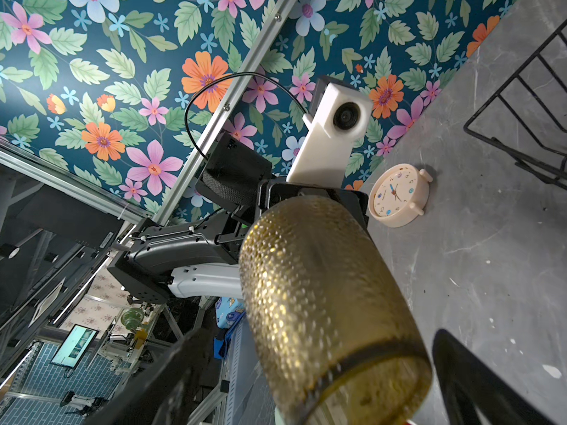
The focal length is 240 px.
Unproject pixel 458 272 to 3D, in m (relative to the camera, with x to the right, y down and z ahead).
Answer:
(0.255, 0.083, 0.318)

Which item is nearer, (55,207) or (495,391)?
(495,391)

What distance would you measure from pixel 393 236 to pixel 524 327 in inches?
9.37

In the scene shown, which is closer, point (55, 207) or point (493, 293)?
point (493, 293)

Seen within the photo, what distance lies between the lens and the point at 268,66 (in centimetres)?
57.1

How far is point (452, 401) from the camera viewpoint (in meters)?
0.074

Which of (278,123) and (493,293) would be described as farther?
(278,123)

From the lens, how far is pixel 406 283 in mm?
386

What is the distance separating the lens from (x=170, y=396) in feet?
0.265

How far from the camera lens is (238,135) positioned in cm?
64.6

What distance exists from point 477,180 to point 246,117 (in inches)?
20.61

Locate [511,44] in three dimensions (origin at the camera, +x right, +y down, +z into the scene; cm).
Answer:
(45.0, -31.3, 40.4)

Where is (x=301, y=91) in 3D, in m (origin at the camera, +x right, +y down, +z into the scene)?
(0.049, -0.289, 0.597)

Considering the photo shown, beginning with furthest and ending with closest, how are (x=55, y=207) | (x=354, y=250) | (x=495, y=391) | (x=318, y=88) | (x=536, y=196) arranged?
(x=55, y=207) > (x=536, y=196) > (x=318, y=88) > (x=354, y=250) > (x=495, y=391)

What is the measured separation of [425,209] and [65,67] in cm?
79.9

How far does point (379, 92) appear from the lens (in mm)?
595

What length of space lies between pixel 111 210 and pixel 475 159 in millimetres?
857

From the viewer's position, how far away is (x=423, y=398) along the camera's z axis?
7.7 centimetres

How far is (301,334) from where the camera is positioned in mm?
75

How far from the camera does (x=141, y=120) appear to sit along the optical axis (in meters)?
0.624

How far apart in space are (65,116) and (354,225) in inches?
30.17

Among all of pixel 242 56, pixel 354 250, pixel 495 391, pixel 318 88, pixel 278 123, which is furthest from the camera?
pixel 278 123
